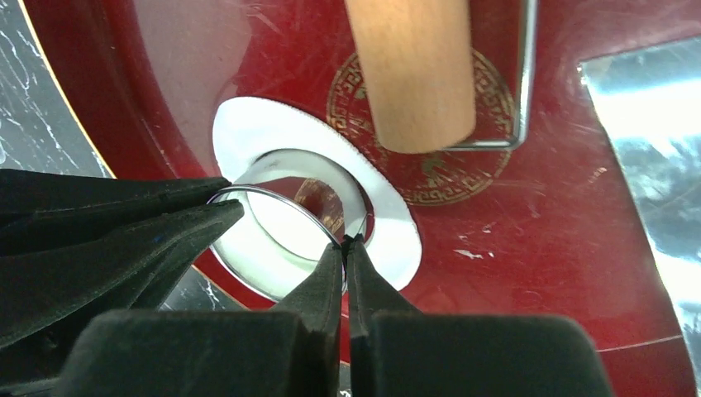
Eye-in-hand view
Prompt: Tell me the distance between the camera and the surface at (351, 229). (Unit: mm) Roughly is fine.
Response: 154 millimetres

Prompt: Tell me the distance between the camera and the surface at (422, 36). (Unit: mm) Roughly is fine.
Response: 85 millimetres

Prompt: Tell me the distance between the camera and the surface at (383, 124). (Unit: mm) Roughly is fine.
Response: 104 millimetres

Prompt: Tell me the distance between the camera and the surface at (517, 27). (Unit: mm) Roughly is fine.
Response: 101 millimetres

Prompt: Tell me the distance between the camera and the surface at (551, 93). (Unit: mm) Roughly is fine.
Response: 109 millimetres

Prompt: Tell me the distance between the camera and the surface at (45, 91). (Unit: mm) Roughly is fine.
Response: 202 millimetres

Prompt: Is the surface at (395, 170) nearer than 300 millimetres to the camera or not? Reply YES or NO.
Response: YES

